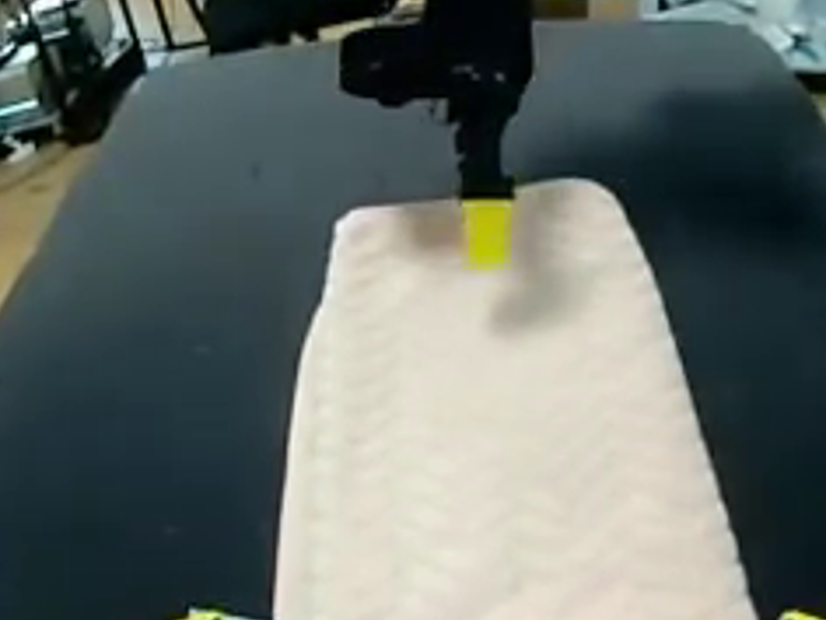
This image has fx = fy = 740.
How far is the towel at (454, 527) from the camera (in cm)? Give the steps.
True span ≈ 20.3 cm
Endpoints: (276, 553), (720, 489)
Span in the image = √((720 − 276)² + (553 − 489)²) = 449 px
Depth = focal length × true span / span in the image = 740 × 20.3 / 449 = 33.5 cm
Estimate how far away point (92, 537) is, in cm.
34.7
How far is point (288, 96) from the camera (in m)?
0.650
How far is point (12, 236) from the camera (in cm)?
176.4
